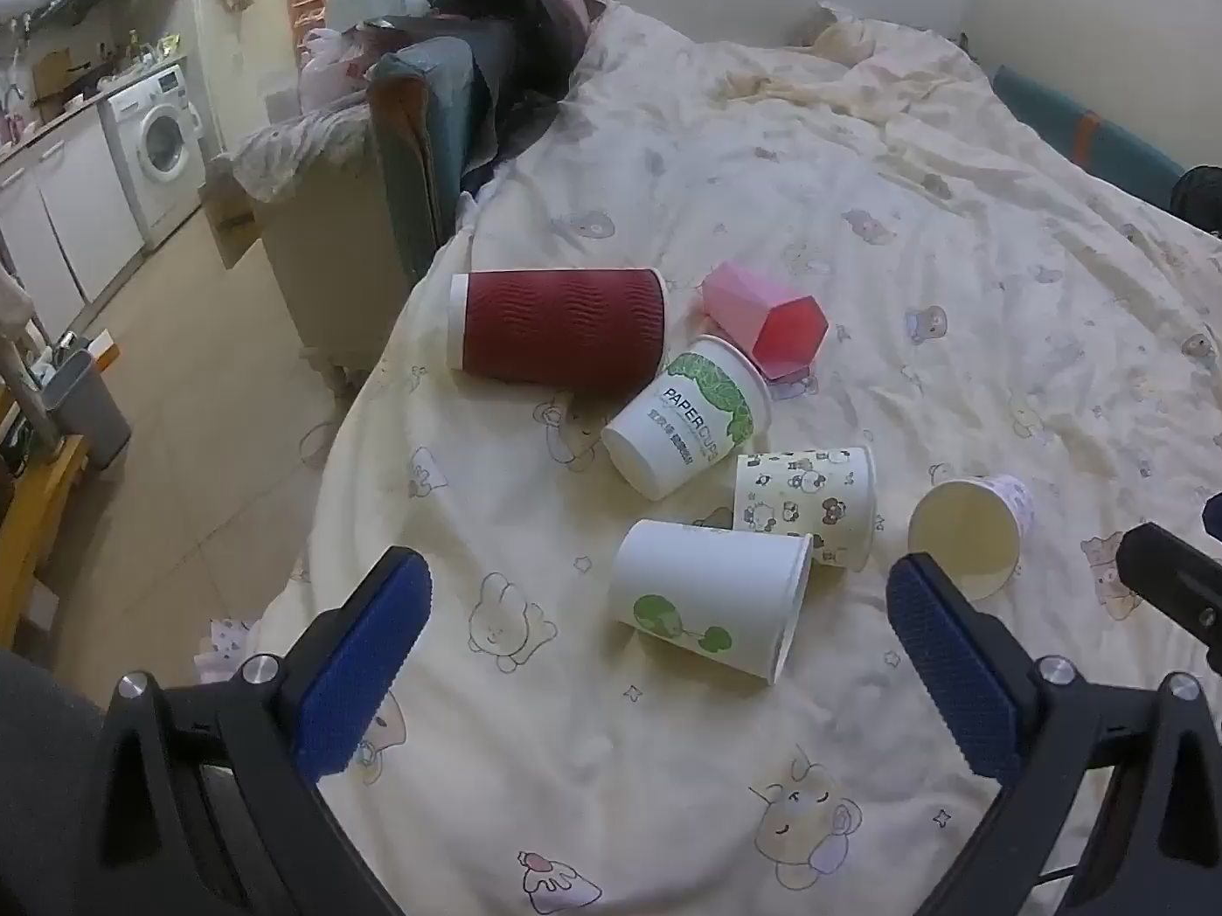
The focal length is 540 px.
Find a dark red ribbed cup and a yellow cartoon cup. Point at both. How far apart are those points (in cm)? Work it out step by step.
Dark red ribbed cup: at (558, 329), depth: about 30.4 cm
Yellow cartoon cup: at (807, 503), depth: about 25.3 cm
Gap across the image: about 15.8 cm
Depth gap = 30.4 - 25.3 = 5.1 cm
Total distance = sqrt(gap across the image^2 + depth gap^2) = sqrt(15.8^2 + 5.1^2) = 16.6 cm
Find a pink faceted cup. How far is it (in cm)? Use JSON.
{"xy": [772, 328], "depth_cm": 36.9}
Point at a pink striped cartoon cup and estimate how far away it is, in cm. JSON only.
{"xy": [973, 529], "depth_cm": 24.9}
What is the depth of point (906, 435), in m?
0.360
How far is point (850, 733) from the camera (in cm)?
20.5
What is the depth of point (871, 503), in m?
0.244
